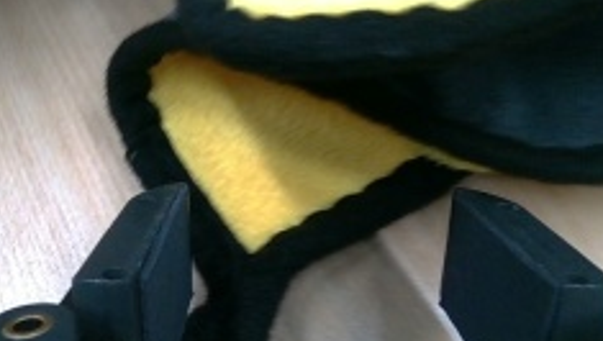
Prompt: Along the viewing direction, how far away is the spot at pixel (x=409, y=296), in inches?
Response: The spot at pixel (x=409, y=296) has a depth from the camera of 4.5in.

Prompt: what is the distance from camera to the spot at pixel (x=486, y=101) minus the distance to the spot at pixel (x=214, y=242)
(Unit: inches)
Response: Behind the spot at pixel (x=214, y=242), at a greater camera distance, sits the spot at pixel (x=486, y=101), by 1.3in.

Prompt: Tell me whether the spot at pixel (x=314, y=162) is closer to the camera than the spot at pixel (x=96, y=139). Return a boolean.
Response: true

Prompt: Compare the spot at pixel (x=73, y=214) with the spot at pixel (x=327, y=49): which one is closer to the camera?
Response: Between the spot at pixel (x=73, y=214) and the spot at pixel (x=327, y=49), the one that comes first in depth is the spot at pixel (x=327, y=49).

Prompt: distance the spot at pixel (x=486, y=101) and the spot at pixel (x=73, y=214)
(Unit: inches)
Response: The real-world distance between the spot at pixel (x=486, y=101) and the spot at pixel (x=73, y=214) is approximately 3.8in.

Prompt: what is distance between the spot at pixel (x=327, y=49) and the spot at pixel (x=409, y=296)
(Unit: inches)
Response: distance from the spot at pixel (x=327, y=49) to the spot at pixel (x=409, y=296) is roughly 2.1in

